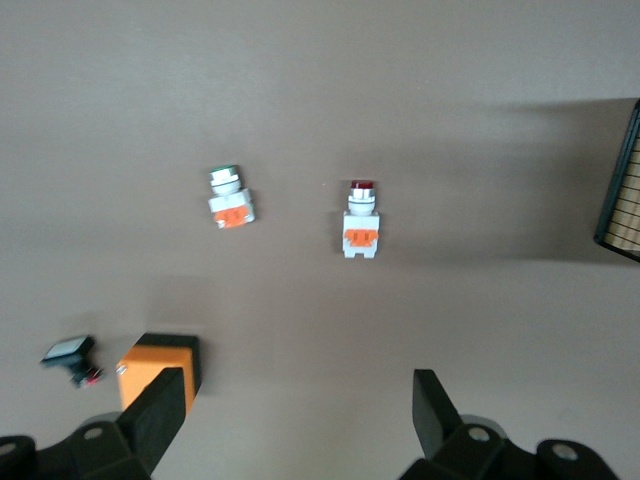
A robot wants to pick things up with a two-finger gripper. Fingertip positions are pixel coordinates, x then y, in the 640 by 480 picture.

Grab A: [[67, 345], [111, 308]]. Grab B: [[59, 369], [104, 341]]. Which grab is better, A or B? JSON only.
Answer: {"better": "B", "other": "finger_hits_object"}

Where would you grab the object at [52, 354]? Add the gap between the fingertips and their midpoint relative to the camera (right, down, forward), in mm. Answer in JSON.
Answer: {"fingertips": [[63, 337], [95, 386]], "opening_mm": 76, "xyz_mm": [-308, 150, 486]}

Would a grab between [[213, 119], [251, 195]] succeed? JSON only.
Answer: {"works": false, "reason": "finger_hits_object"}

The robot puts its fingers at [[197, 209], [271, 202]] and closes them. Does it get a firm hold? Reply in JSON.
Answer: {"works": true}

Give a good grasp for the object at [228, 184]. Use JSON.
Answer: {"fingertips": [[206, 201], [257, 188]]}

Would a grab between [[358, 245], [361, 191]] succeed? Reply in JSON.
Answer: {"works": false, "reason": "too_narrow"}

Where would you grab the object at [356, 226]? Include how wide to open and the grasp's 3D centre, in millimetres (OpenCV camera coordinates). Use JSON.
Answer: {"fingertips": [[334, 217], [385, 217]], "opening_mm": 56, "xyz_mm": [40, -30, 428]}

